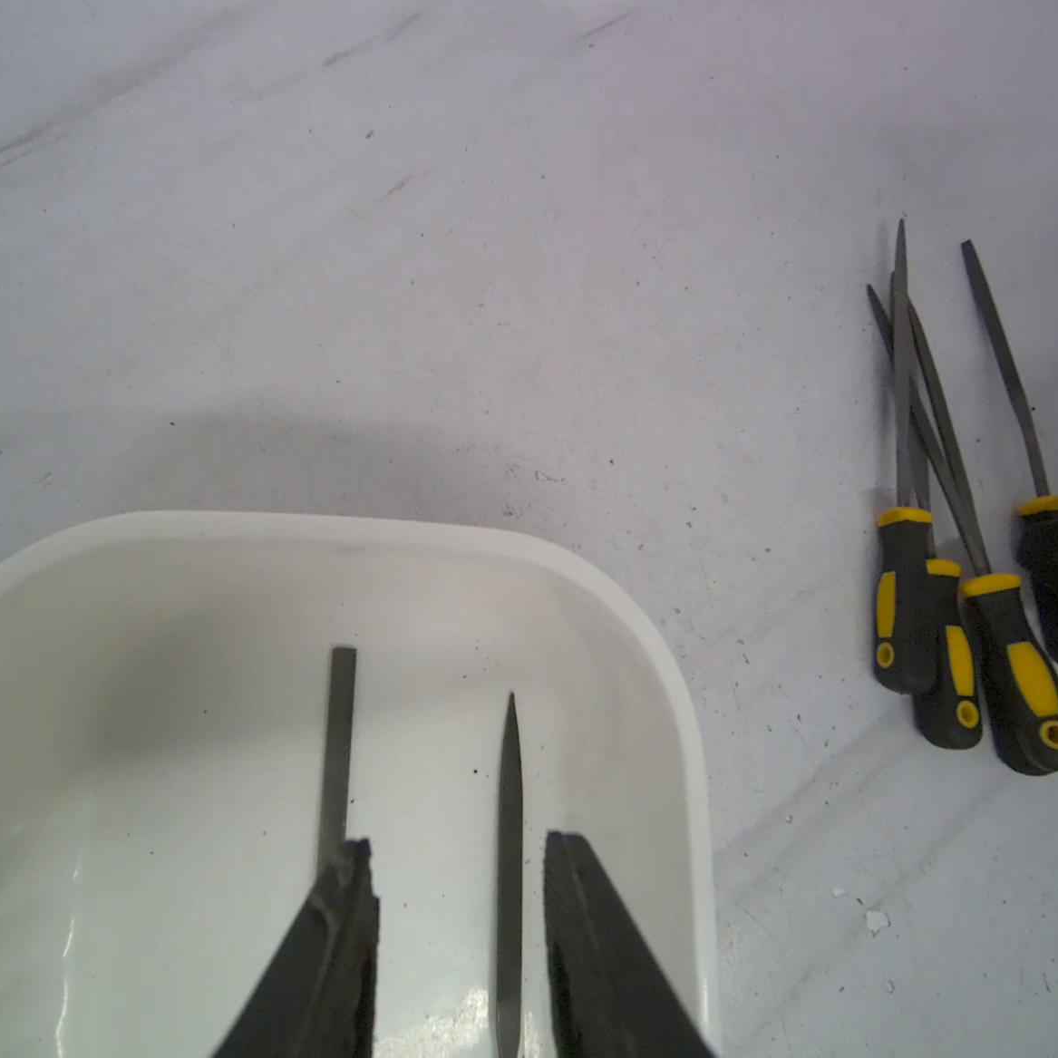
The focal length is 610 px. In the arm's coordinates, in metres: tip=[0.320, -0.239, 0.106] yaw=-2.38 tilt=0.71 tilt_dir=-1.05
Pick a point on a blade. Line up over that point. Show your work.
Blade: pixel (975, 270)
Going straight down, the gripper lands at: (380, 763)
Gap right in the image ≈ 0.248 m
Gap up in the image ≈ 0.180 m
Image right, in the arm's axes = (cos(yaw), sin(yaw)) = (cos(-2.38), sin(-2.38)) = (-0.724, -0.690)
Image up, in the arm's axes = (-sin(yaw), cos(yaw)) = (0.690, -0.724)
Move = gap right × image right + gap up × image up = 0.248 × (-0.724, -0.690) + 0.180 × (0.690, -0.724) = (-0.055, -0.301) m
Goal = tip + move = (0.320, -0.239) + (-0.055, -0.301) = (0.265, -0.540) m
Distance to move = √((-0.055)² + (-0.301)²) = 0.306 m
Lined up already (within 0.02 m)? 0.306 ≥ 0.02, so no
